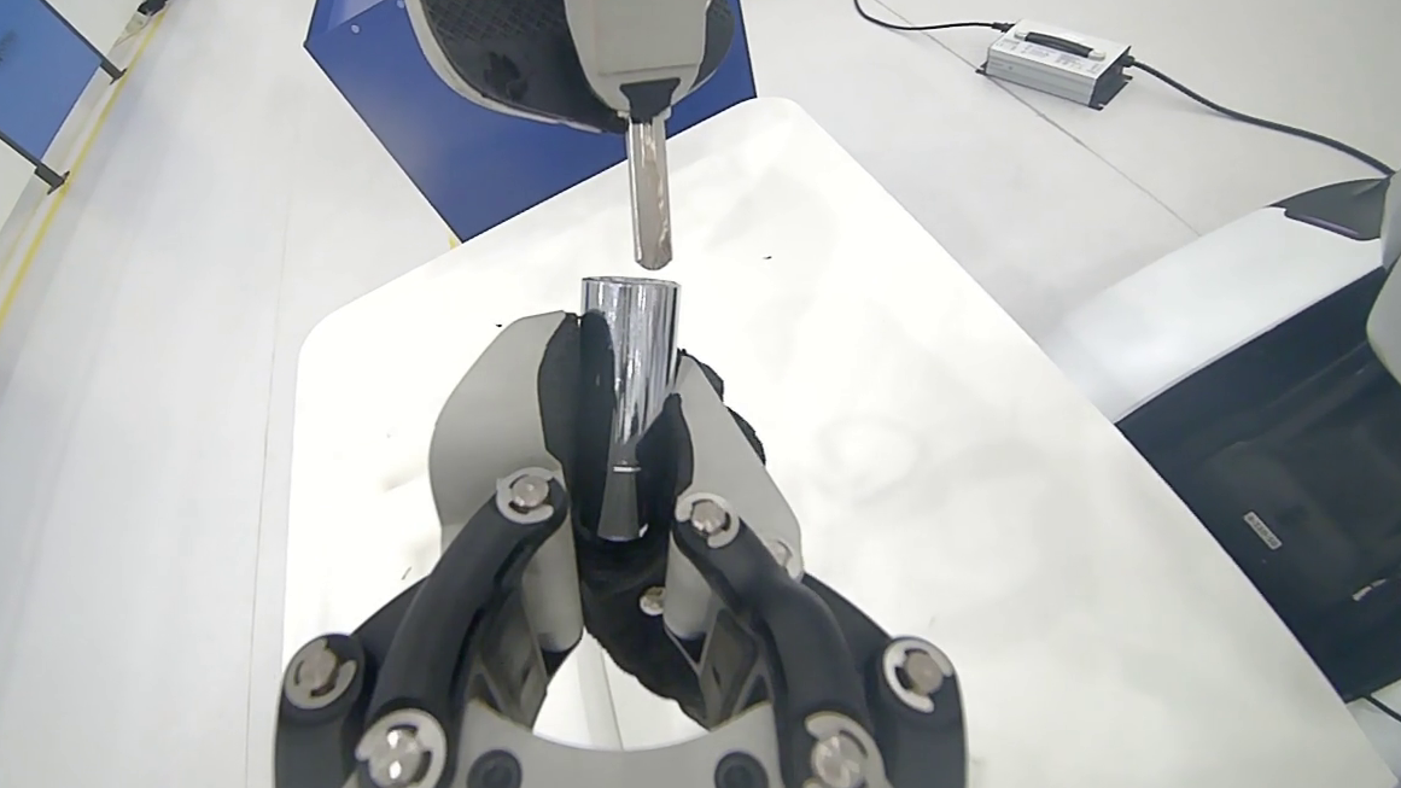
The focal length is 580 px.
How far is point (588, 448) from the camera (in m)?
0.111
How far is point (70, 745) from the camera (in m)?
1.207
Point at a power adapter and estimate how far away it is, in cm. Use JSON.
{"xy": [1064, 64], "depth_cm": 119.6}
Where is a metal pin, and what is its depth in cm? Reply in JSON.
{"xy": [646, 139], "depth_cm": 10.5}
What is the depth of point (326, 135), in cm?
230.0
